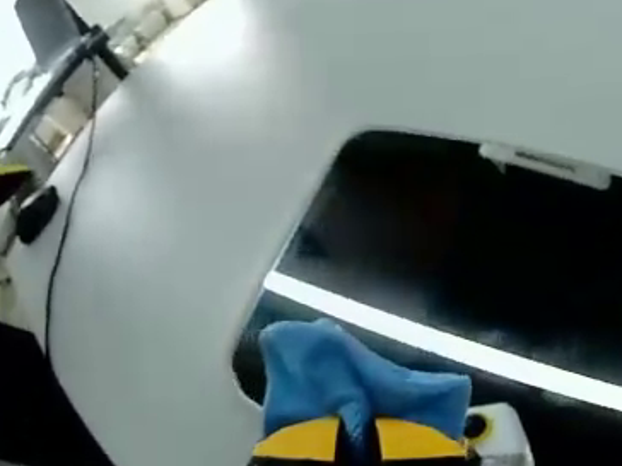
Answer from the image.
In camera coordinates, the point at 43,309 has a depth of 28.6 centimeters.
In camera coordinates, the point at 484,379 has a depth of 11.3 centimeters.
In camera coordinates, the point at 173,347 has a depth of 18.8 centimeters.
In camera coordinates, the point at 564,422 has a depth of 9.1 centimeters.
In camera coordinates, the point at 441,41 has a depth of 23.2 centimeters.
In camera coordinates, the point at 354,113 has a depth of 22.3 centimeters.
